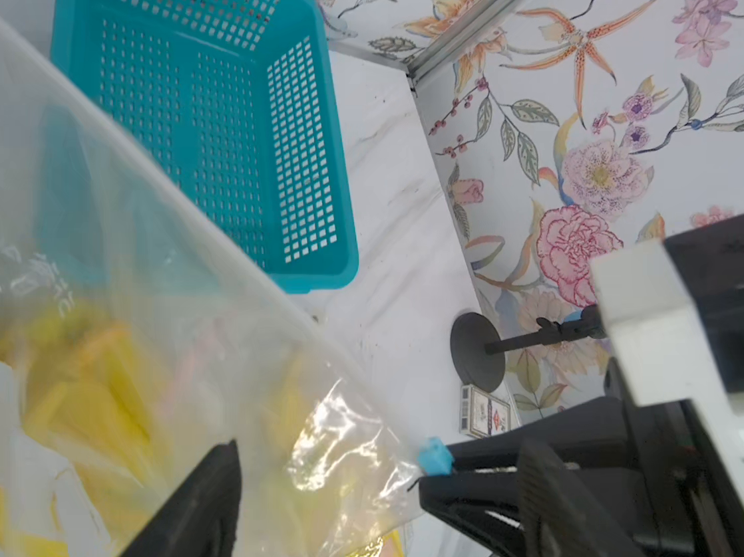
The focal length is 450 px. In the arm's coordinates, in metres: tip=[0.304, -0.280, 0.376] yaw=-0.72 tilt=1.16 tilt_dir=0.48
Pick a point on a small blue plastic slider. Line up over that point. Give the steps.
Small blue plastic slider: pixel (434, 458)
Where the gripper would land: (70, 502)
Error right in the picture ~ 0.068 m
Error up in the picture ~ 0.009 m
Picture right, in the arm's axes = (cos(yaw), sin(yaw)) = (cos(-0.72), sin(-0.72)) = (0.752, -0.659)
Picture up, in the arm's axes = (-sin(yaw), cos(yaw)) = (0.659, 0.752)
Move = error right * picture right + error up * picture up = 0.068 * (0.752, -0.659) + 0.009 * (0.659, 0.752) = (0.057, -0.038) m
New position = tip + move = (0.304, -0.280) + (0.057, -0.038) = (0.361, -0.318) m
Length of the move = sqrt(0.057**2 + (-0.038)**2) = 0.069 m
Lined up before moving (within 0.02 m)? 0.069 >= 0.02, so no
